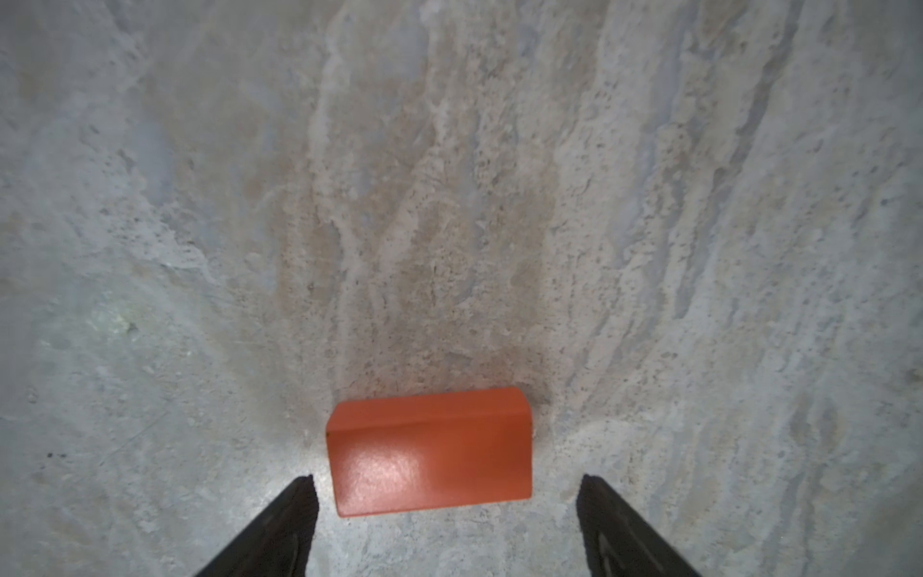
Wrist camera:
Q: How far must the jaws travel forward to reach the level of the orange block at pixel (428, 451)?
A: ~0.6 cm
